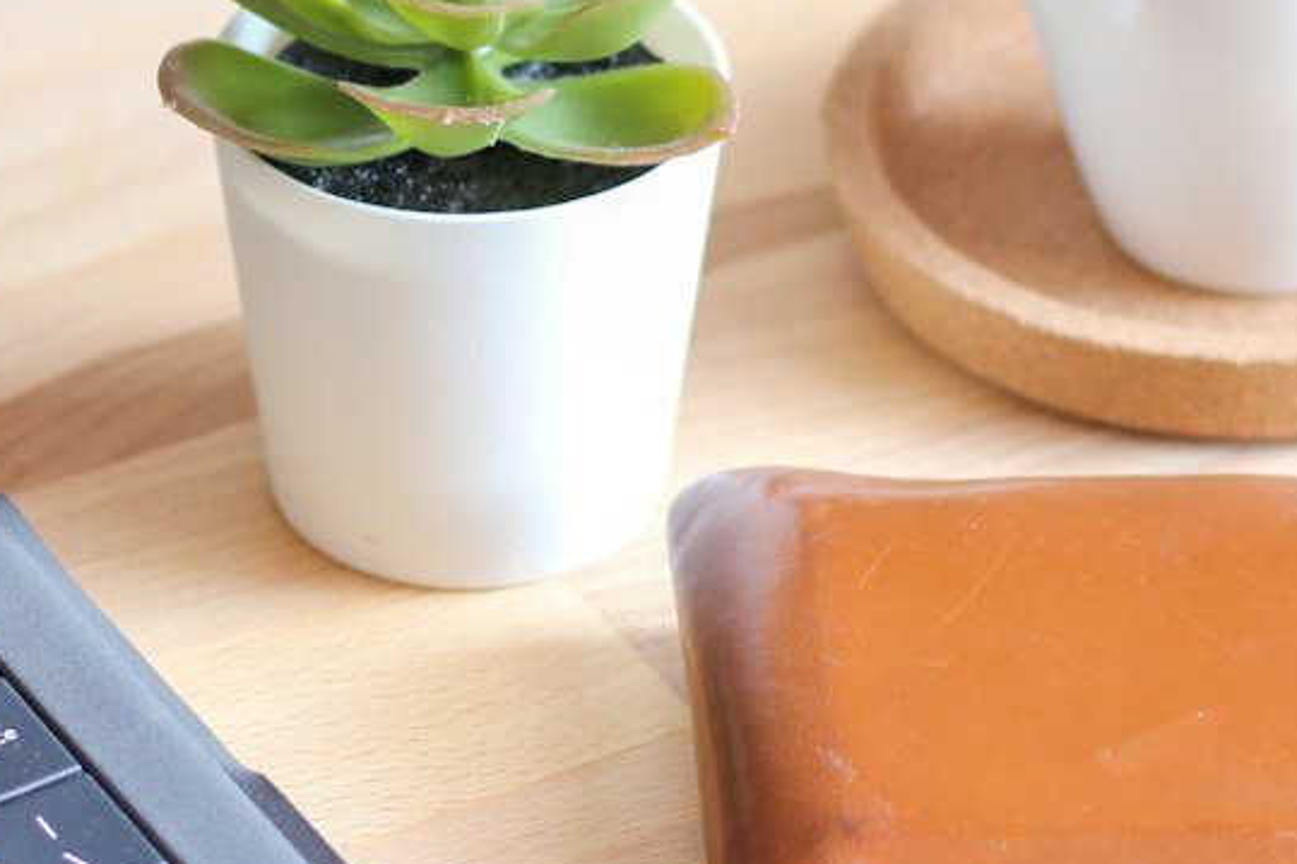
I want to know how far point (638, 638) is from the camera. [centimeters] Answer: about 59.3 cm
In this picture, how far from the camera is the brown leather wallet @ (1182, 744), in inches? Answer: about 21.4 in
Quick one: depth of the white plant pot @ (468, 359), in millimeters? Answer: about 576 mm
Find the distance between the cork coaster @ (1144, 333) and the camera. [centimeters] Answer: about 62.0 cm
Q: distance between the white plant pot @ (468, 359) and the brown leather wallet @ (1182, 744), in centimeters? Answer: about 9.4 cm
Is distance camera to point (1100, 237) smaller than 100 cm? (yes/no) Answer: yes
